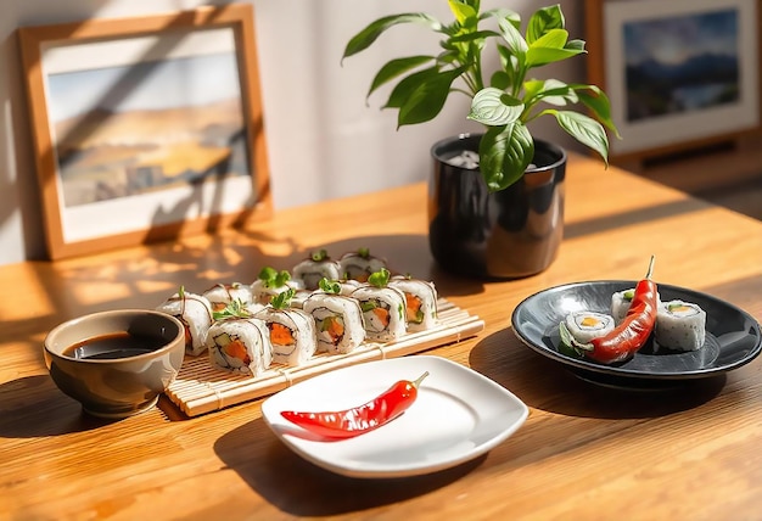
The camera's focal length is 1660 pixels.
- Looking at this picture, how long is the white plate at <410, 436>?
A. 6.9 inches
B. 11.0 inches
- A
- How far into the scene is the brown ceramic bowl at <113, 362>, counting from the camera?
A. 27.4 inches
B. 43.2 inches
- B
- Could you tell me whether the black ceramic planter would fit into a gap 10 inches wide?
A. Yes
B. No
- A
- Tell me which is bigger: the bamboo sushi mat or the sushi roll at <289, 331>.
A. the bamboo sushi mat
B. the sushi roll
- A
- Jaw opening for the sushi roll at <289, 331>?
A. 1.3 inches
B. 0.8 inches
- A
